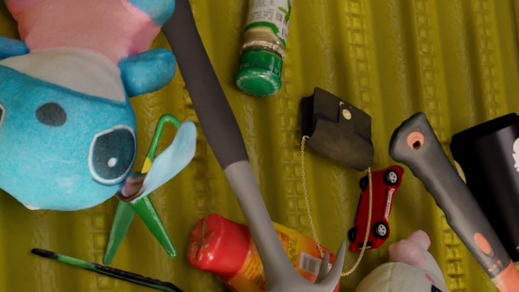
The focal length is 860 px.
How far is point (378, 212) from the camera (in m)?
0.804
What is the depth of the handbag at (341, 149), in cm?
77.4
